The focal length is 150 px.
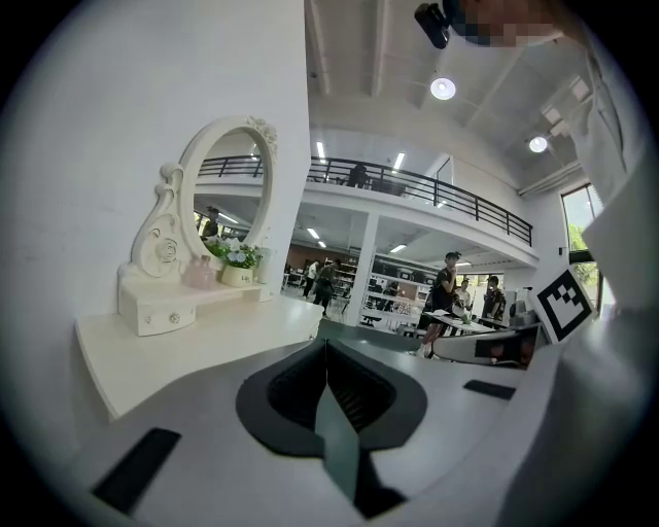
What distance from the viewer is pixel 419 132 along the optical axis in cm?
289.1

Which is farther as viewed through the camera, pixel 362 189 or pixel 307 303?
pixel 362 189

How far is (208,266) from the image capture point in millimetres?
423

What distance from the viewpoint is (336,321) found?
3.236m

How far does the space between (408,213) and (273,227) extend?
9.561 ft

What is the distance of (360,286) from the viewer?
2.954m

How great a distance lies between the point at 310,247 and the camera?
16.578 feet

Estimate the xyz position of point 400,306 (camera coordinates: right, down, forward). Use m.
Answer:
(1.712, 0.982, 3.350)

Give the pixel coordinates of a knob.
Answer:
(172, 319)

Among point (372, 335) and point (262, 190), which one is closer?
point (262, 190)

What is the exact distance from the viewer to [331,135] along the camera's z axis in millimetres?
3483

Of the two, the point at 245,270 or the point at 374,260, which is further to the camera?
the point at 374,260

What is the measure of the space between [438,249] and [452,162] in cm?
248.9

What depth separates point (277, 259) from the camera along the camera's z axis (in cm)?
114.1

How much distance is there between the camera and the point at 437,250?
3.718m

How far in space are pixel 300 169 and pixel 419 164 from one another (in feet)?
13.823

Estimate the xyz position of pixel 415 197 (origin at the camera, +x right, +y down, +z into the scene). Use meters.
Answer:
(1.992, -1.504, 3.041)

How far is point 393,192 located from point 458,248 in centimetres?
228.1
